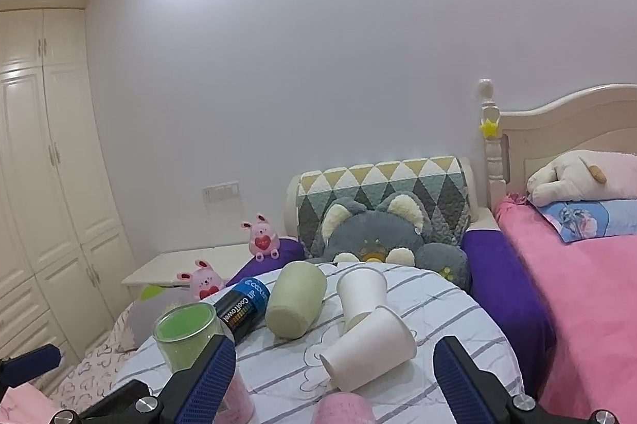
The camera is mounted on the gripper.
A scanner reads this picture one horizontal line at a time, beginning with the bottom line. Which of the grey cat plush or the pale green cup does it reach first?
the pale green cup
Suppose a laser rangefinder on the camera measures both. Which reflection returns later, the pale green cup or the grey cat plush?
the grey cat plush
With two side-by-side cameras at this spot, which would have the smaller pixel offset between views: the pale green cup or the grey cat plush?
the grey cat plush
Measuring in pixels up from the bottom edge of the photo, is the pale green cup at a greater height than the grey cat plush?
no
